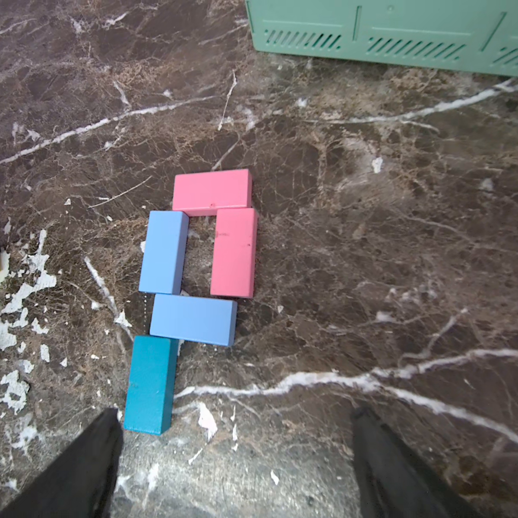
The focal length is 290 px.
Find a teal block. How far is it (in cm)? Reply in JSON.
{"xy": [150, 385], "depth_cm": 20.5}
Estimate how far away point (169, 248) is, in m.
0.222
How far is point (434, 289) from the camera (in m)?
0.187
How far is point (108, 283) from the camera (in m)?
0.247
